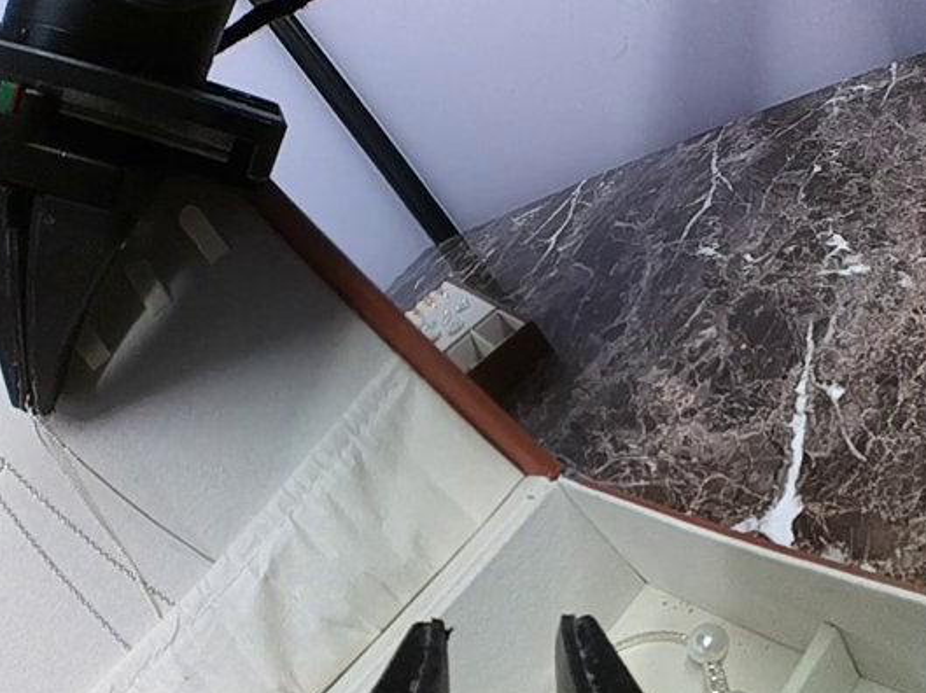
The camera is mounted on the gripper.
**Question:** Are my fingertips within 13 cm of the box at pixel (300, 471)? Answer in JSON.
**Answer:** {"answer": true}

